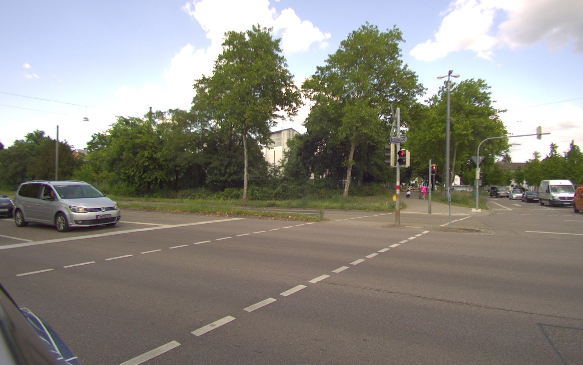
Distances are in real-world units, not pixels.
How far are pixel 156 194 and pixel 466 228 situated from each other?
29.8 metres

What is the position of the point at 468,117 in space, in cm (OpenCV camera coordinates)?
(1903, -650, 3170)

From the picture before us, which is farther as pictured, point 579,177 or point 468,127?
point 579,177

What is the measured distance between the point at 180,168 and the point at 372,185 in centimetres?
2249

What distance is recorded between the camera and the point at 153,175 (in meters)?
31.4

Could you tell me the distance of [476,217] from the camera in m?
16.6

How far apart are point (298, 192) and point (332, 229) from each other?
63.4 ft

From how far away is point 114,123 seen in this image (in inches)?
1343

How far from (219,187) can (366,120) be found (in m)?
18.1

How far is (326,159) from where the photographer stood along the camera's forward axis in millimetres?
31598

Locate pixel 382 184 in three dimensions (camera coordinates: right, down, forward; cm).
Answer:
(1191, 34, 3788)

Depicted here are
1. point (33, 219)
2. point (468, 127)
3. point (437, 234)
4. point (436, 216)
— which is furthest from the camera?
point (468, 127)

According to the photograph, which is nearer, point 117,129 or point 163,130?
point 117,129

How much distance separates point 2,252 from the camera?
6.80 m

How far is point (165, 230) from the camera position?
9954mm

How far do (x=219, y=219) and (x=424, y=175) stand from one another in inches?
2752

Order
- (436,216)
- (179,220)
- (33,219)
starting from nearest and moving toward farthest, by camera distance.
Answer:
(33,219) → (179,220) → (436,216)

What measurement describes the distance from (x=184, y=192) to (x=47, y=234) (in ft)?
72.4

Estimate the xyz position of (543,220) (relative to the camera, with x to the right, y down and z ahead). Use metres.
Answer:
(12.69, 1.88, 15.00)

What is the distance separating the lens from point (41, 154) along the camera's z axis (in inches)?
2074

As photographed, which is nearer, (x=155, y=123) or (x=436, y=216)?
(x=436, y=216)

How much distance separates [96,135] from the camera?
66676 mm

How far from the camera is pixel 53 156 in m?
53.2
